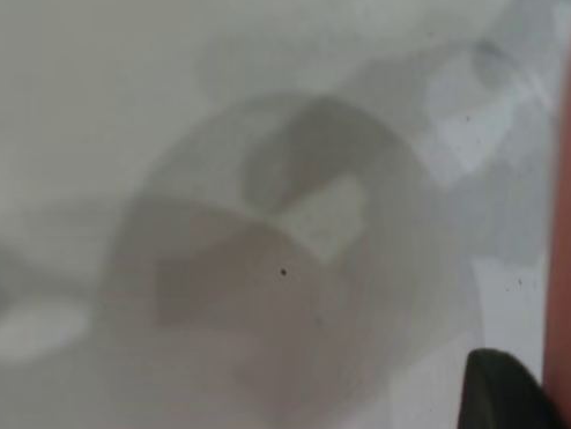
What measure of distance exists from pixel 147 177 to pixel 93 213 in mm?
23

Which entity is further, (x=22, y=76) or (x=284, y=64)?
(x=284, y=64)

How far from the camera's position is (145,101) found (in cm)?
24.1

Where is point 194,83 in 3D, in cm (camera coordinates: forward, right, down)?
(25.1, -3.2, -4.6)

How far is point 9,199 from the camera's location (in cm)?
21.2

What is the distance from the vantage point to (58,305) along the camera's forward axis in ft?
0.704

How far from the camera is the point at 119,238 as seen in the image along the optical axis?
0.747ft

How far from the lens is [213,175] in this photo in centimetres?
24.8

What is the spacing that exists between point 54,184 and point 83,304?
1.51 inches

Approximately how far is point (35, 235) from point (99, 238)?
2.0 centimetres

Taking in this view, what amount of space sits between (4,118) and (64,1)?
0.142 ft

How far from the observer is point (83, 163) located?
22.6 centimetres

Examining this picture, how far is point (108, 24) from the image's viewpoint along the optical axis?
0.235 m

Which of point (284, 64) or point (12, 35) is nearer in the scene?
point (12, 35)

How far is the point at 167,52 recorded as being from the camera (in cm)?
24.7

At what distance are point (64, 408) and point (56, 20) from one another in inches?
4.76

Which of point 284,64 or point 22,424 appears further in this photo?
point 284,64

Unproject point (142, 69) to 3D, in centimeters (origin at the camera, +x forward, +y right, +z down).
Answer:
(24.2, -4.8, -4.9)

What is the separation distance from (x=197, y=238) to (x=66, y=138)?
0.053m

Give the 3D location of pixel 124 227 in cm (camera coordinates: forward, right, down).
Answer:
(22.9, -5.2, 0.4)

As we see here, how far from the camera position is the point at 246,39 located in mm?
262
